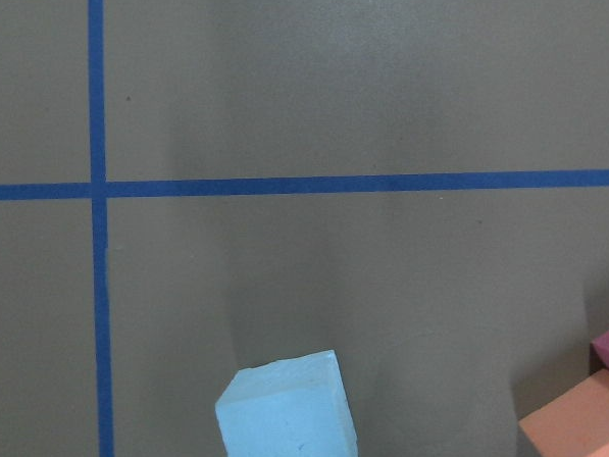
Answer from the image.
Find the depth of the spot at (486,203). about 0.284 metres
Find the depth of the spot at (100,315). about 0.304 metres
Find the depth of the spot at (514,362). about 0.286 metres
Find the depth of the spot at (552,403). about 0.284 metres
